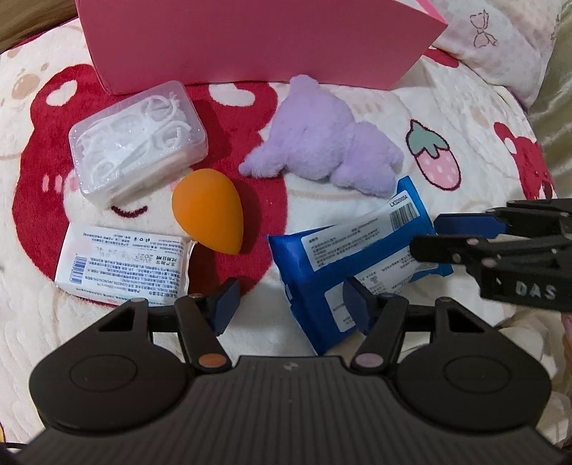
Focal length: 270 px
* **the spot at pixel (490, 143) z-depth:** 27.1 cm.
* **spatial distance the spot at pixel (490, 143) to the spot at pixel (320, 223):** 28.3 cm.
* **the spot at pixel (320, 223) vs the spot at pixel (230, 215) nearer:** The spot at pixel (230, 215).
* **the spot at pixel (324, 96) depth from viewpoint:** 17.8 cm.
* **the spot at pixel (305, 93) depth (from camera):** 18.0 cm.
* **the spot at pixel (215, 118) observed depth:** 18.3 cm.
